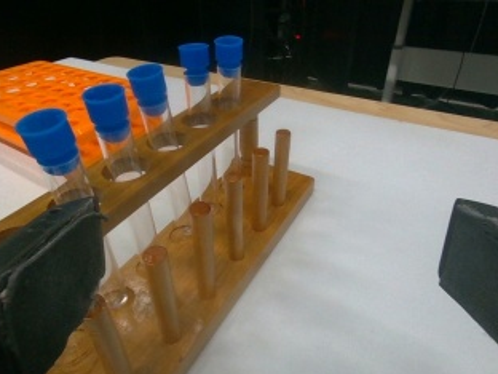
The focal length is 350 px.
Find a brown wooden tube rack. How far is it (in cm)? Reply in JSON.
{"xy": [162, 360], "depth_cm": 16.0}
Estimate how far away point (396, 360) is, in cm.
17.1
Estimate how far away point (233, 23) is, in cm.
149.2
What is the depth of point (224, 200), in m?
0.254
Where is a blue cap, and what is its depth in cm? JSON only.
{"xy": [45, 130], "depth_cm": 11.6}
